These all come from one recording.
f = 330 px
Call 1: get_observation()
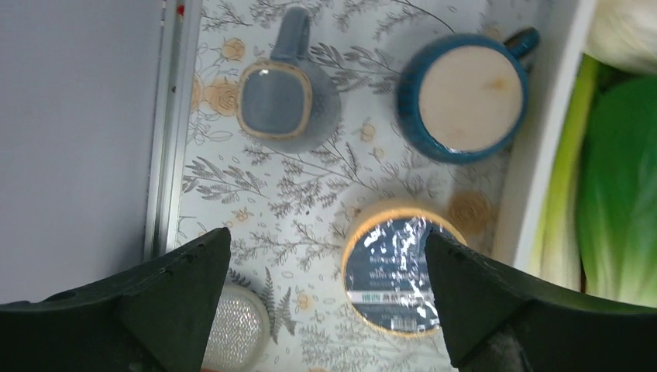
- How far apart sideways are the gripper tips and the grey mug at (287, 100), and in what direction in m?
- 0.021 m to the left
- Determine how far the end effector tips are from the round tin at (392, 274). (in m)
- 0.123 m
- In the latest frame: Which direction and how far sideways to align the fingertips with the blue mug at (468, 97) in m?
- 0.086 m to the right
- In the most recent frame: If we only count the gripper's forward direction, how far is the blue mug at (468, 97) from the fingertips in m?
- 0.090 m
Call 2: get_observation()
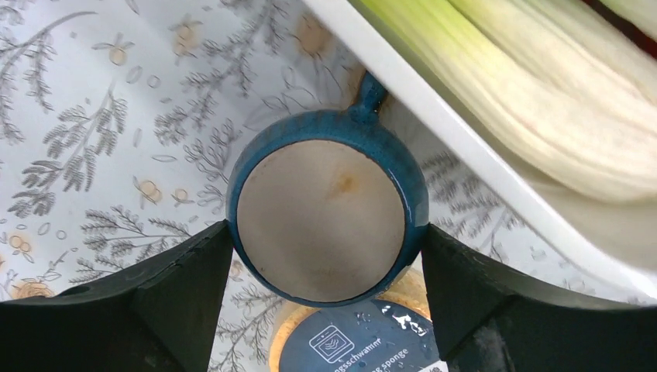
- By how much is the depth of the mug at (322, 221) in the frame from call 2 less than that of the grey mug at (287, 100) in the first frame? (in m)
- 0.064 m
